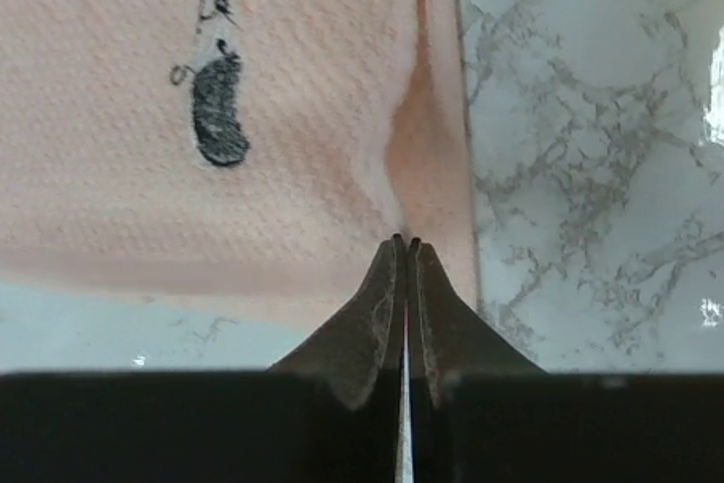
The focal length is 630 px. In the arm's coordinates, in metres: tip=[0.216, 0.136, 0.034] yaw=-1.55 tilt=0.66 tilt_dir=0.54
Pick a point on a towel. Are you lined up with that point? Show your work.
Towel: pixel (186, 91)
Where the gripper would land if lowered vertically: (444, 215)
Gap right in the image ≈ -0.077 m
Gap up in the image ≈ 0.032 m
Image right, in the arm's axes = (cos(yaw), sin(yaw)) = (cos(-1.55), sin(-1.55)) = (0.021, -1.000)
Image up, in the arm's axes = (-sin(yaw), cos(yaw)) = (1.000, 0.021)
Move = gap right × image right + gap up × image up = -0.077 × (0.021, -1.000) + 0.032 × (1.000, 0.021) = (0.030, 0.078) m
New position = tip + move = (0.216, 0.136) + (0.030, 0.078) = (0.246, 0.214) m
Distance to move = √(0.030² + 0.078²) = 0.084 m
Lined up (within 0.02 m)? 0.084 ≥ 0.02, so no
